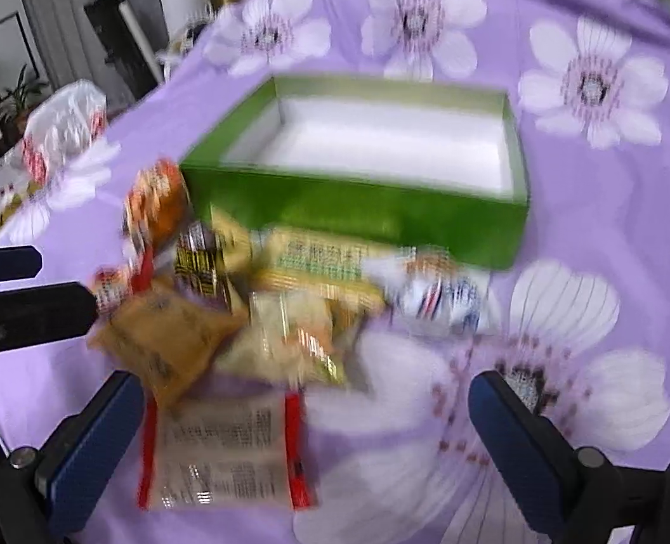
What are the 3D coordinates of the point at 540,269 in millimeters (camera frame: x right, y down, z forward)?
(161, -1, 276)

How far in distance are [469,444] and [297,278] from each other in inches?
6.13

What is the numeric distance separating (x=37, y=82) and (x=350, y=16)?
2.229 metres

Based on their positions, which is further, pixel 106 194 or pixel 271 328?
pixel 106 194

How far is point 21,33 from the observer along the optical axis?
1.388 m

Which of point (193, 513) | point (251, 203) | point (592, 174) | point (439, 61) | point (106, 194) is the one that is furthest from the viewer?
point (439, 61)

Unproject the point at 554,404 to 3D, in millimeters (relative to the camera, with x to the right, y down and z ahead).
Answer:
(135, 81, 202)

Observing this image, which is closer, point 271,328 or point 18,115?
point 271,328

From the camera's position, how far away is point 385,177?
369mm

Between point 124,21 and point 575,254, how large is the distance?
1.498m

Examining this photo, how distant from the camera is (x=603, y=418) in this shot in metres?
0.189

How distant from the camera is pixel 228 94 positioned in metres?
0.535

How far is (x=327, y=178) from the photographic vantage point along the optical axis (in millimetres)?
259

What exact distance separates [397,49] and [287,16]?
9.18 inches

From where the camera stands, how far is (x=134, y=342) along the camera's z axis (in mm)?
221

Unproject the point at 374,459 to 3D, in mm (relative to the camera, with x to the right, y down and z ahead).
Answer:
(23, 101, 193)

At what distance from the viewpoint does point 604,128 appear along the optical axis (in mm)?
412

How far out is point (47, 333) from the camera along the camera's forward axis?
0.094m

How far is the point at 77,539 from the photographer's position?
151 mm

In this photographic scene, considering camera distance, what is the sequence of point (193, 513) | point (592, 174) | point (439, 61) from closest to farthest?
point (193, 513), point (592, 174), point (439, 61)

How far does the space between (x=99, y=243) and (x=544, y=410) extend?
1.307ft

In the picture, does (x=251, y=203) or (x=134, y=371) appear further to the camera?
(x=251, y=203)
